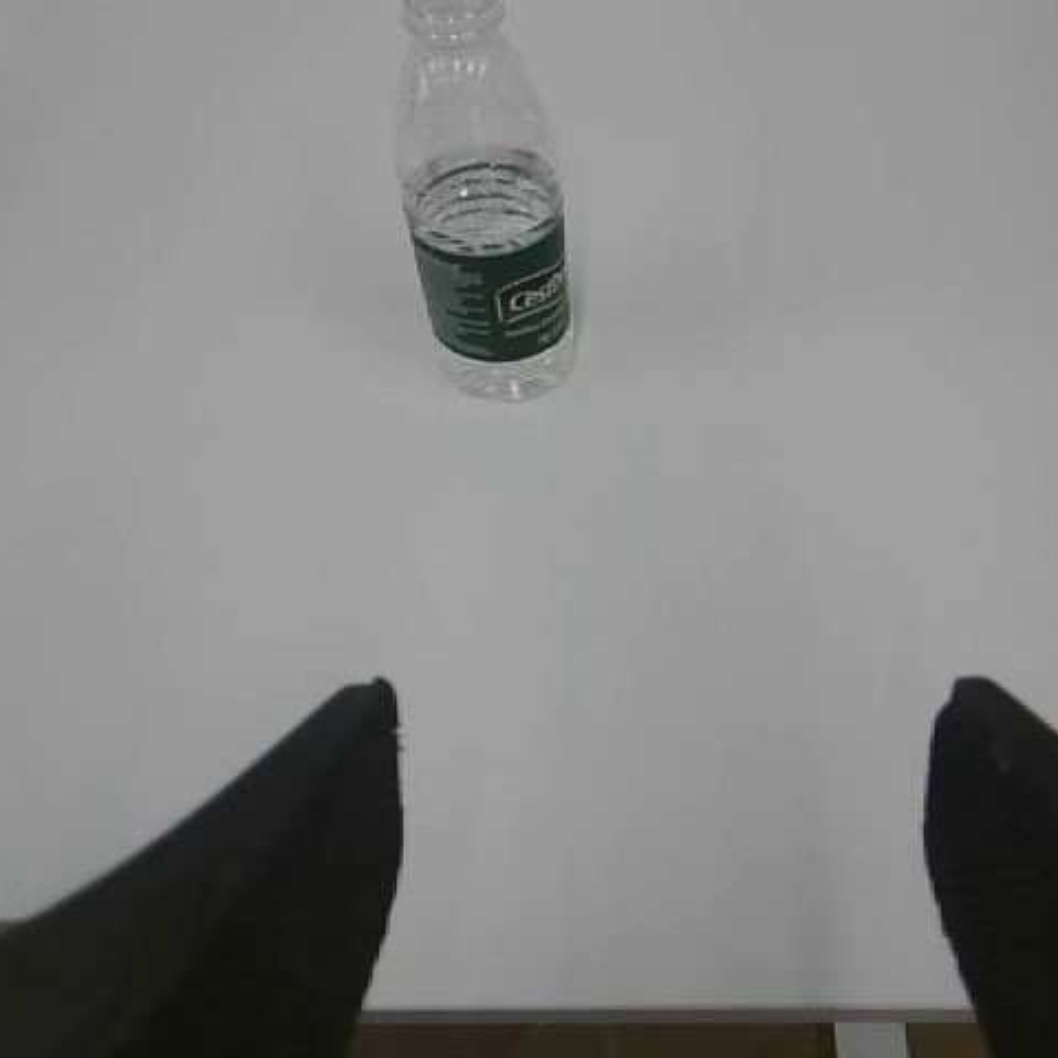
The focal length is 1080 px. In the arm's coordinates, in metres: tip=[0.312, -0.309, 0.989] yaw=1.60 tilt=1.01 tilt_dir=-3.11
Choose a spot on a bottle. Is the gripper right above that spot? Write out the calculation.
Bottle: pixel (490, 208)
Where the gripper would land: (642, 1021)
Gap right in the picture ≈ -0.054 m
Gap up in the picture ≈ 0.253 m
Picture right, in the arm's axes = (cos(yaw), sin(yaw)) = (cos(1.60), sin(1.60)) = (-0.029, 1.000)
Picture up, in the arm's axes = (-sin(yaw), cos(yaw)) = (-1.000, -0.029)
Move = gap right × picture right + gap up × picture up = -0.054 × (-0.029, 1.000) + 0.253 × (-1.000, -0.029) = (-0.251, -0.061) m
New position = tip + move = (0.312, -0.309) + (-0.251, -0.061) = (0.061, -0.370) m
Distance to move = √((-0.251)² + (-0.061)²) = 0.258 m
Lined up (within 0.02 m)? 0.258 ≥ 0.02, so no
